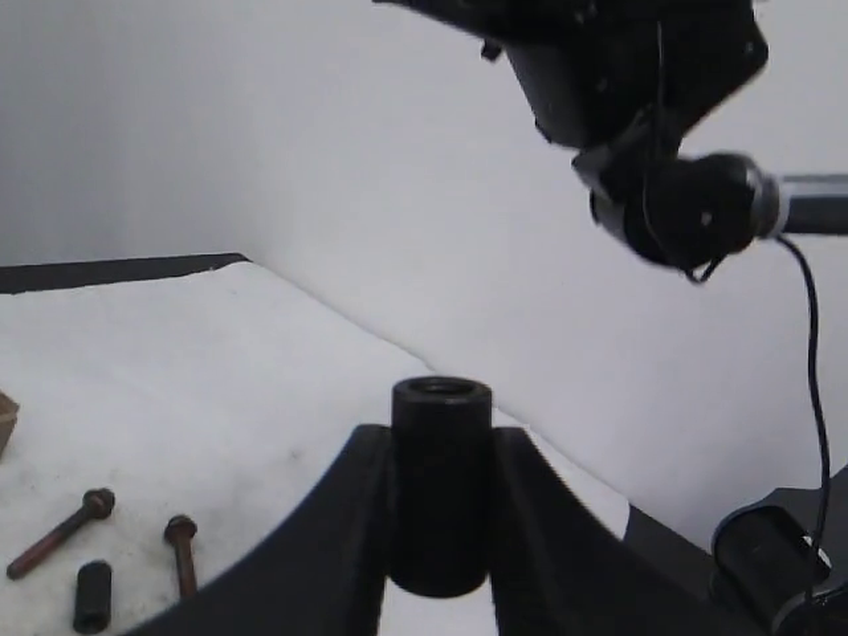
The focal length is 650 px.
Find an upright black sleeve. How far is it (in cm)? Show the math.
Position in the image: (437, 521)
Edges: (441, 598), (443, 377)
Apparent size = √((443 − 441)² + (598 − 377)²) = 221 px
Real size ≈ 3.5 cm
Distance from the camera = focal length × real size / apparent size = 650 × 3.5 / 221 = 10.3 cm
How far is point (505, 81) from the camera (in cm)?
72.0
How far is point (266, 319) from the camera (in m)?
0.787
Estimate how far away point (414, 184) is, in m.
0.804
